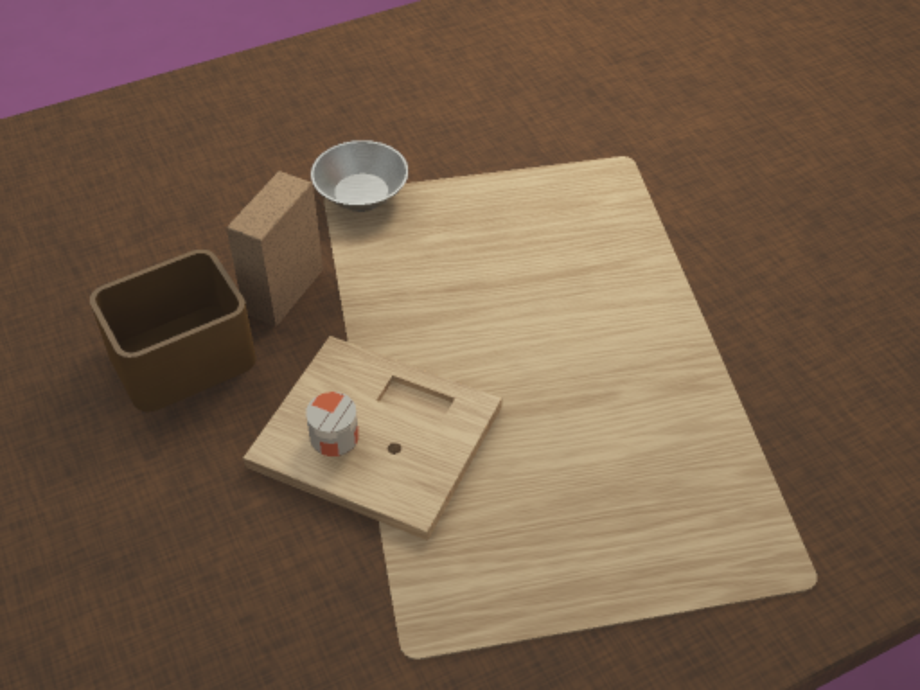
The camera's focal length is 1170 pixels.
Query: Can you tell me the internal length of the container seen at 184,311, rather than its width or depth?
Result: About 9 centimeters.
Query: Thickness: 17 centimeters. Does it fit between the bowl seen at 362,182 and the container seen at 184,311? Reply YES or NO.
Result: NO.
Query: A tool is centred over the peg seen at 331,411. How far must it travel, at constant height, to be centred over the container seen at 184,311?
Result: About 15 centimeters.
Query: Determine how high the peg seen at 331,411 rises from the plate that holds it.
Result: About 3 centimeters.
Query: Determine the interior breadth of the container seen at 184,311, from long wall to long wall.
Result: About 7 centimeters.
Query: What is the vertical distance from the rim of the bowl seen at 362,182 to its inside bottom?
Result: About 2 centimeters.
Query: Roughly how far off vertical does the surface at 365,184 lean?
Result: About 89 degrees.
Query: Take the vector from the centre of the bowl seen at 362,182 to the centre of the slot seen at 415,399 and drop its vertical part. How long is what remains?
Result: About 23 centimeters.
